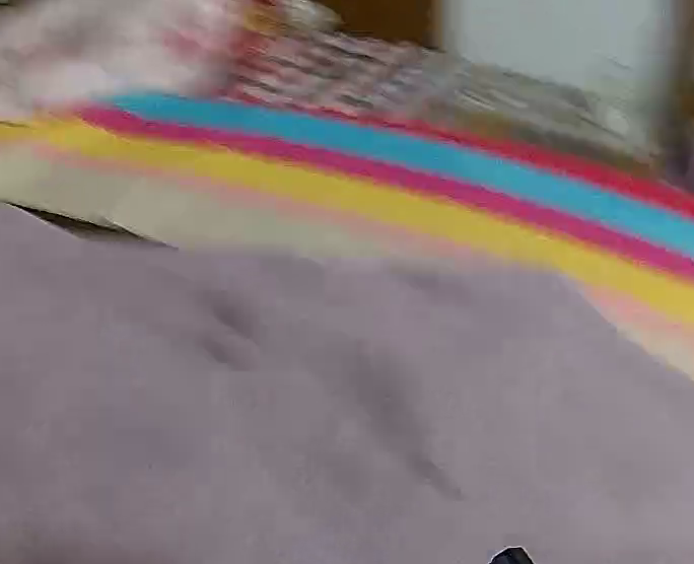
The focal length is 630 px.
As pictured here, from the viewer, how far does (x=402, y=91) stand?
1.148 metres

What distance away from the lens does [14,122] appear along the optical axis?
19.70 inches

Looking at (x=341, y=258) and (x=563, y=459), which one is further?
(x=341, y=258)

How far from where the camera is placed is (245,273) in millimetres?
267

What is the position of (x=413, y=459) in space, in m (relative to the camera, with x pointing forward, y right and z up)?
(0.189, 0.021, -0.054)

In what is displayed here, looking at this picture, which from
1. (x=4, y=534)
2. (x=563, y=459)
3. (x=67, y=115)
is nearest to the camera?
(x=4, y=534)

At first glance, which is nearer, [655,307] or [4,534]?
[4,534]

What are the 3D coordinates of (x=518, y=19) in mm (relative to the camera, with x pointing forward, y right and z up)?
(1371, 421, 629)

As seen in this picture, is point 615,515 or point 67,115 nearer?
point 615,515

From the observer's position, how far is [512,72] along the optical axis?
4.586 ft

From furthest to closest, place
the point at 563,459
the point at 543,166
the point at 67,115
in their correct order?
the point at 67,115 > the point at 543,166 > the point at 563,459

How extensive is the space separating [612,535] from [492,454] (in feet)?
0.154

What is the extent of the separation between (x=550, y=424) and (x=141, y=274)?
17.9 cm

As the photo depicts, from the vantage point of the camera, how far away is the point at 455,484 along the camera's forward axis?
0.597 ft

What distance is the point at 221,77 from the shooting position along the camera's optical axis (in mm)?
1134

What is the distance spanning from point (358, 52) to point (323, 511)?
4.323 feet

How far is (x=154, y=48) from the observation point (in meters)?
1.038

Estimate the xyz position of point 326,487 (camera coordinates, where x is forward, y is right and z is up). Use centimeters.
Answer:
(17.9, -0.5, -6.0)

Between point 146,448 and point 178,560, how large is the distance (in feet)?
0.142

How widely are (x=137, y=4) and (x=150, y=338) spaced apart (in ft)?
3.674

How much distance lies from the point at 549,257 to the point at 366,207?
0.104 metres

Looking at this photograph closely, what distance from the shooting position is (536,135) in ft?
3.597

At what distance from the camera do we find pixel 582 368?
0.225 meters
